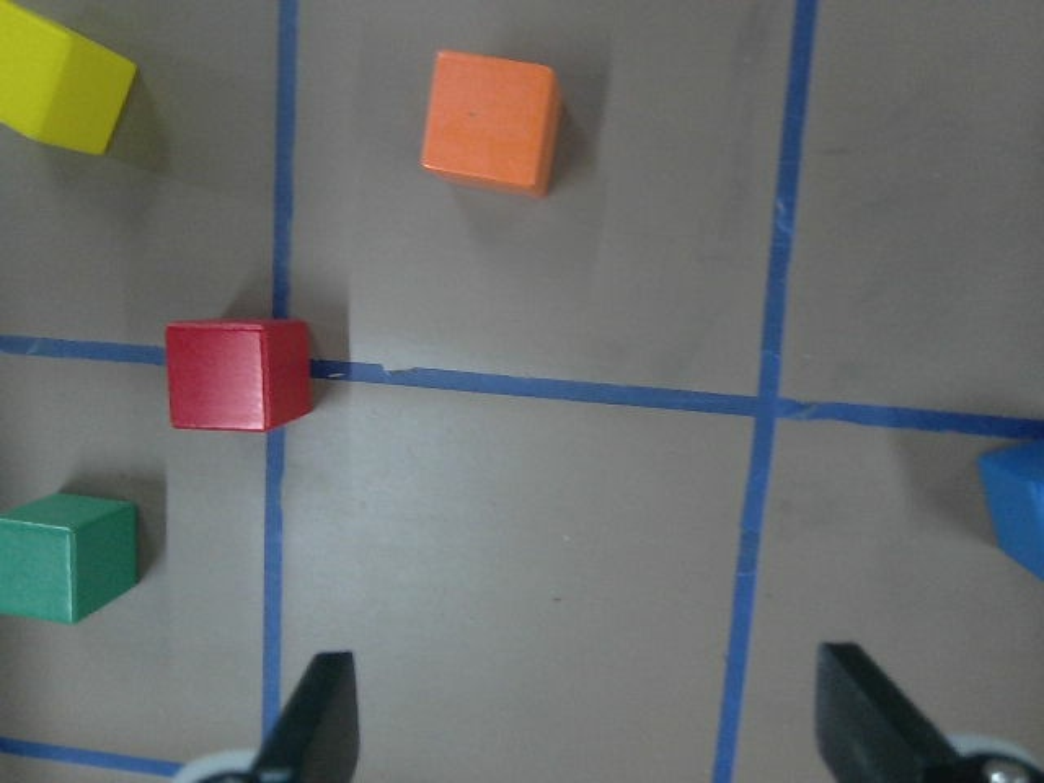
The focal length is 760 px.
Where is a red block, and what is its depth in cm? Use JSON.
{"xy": [237, 374], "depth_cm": 32.8}
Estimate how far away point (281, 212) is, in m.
0.367
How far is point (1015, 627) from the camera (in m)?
0.348
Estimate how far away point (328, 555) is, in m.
0.384
